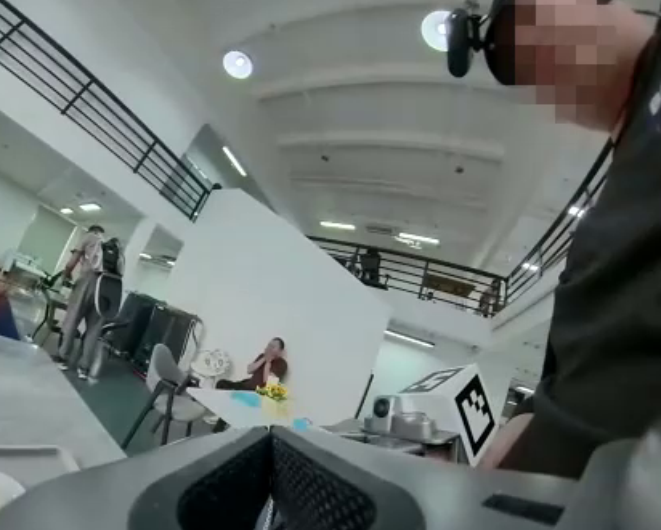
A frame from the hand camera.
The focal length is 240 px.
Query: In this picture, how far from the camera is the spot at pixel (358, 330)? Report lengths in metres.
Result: 2.767 m
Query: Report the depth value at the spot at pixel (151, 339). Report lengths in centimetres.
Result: 250.8 cm
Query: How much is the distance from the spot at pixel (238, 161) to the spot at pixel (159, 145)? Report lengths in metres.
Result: 1.978 m
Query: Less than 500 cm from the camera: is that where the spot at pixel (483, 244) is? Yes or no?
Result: No
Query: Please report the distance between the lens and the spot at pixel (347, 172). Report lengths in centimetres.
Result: 594.2 cm
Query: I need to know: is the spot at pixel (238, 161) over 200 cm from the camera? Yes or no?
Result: Yes
